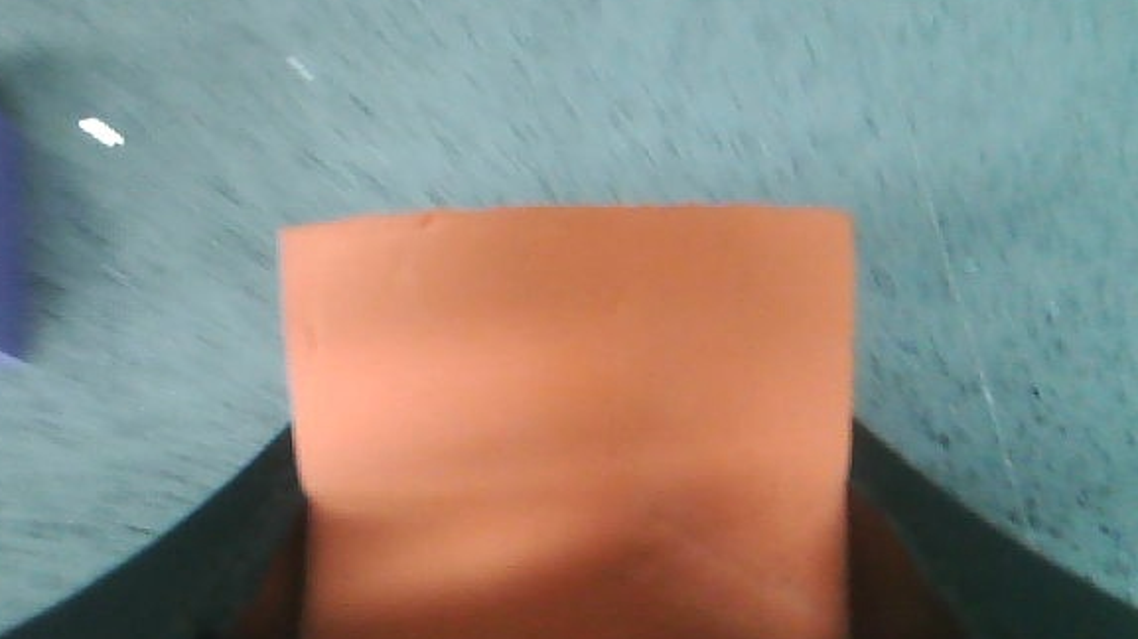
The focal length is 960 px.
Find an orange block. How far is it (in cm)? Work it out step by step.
Location: (572, 415)
Opposite edges: (304, 483), (845, 483)
Apparent size = 845 − 304 = 541 px
True size ≈ 5.1 cm
Distance = focal length × true size / apparent size = 960 × 5.1 / 541 = 9.0 cm
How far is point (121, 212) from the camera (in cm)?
23.8
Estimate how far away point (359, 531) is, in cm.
9.0
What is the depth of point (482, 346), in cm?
8.9
